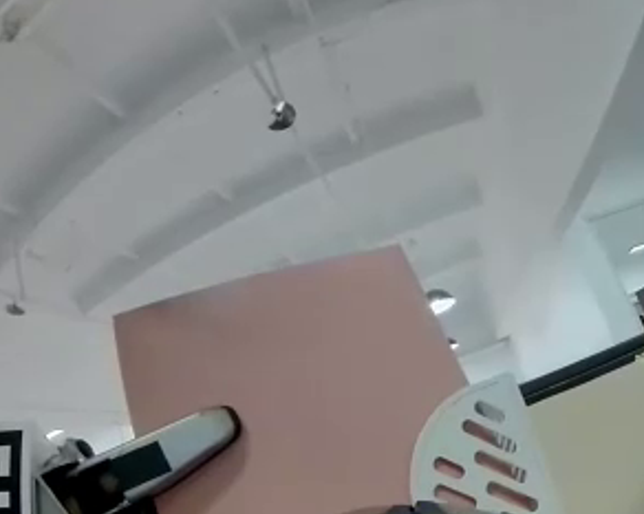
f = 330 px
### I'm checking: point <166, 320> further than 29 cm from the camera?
no

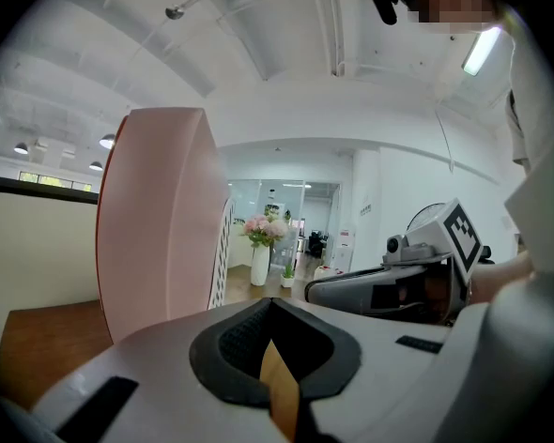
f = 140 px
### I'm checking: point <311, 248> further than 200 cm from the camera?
yes

